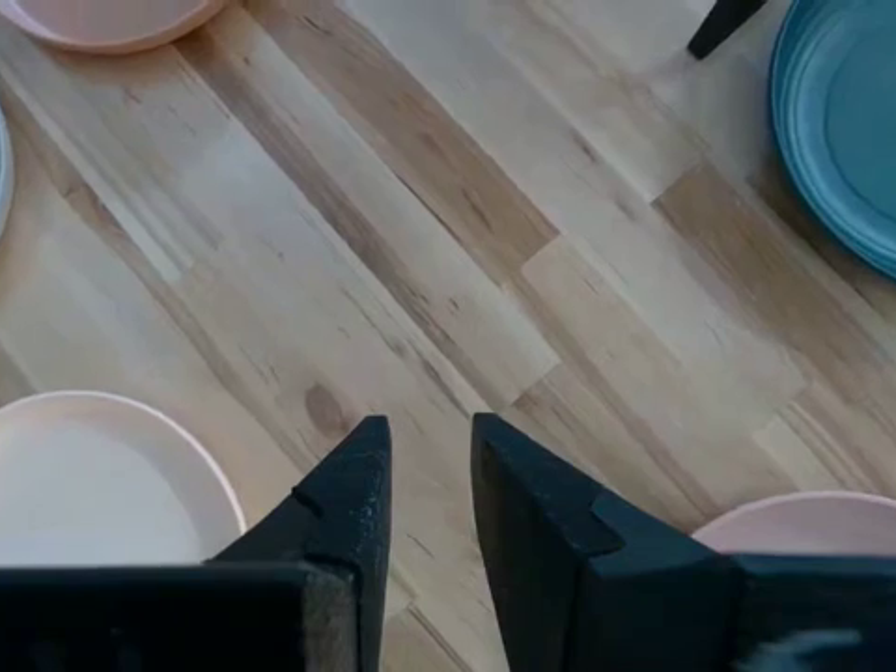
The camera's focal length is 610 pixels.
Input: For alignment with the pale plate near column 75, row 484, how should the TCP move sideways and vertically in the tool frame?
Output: 17.1 centimetres to the left, 13.2 centimetres down.
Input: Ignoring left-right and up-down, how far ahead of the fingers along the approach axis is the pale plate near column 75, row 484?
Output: Approximately 17.8 centimetres.
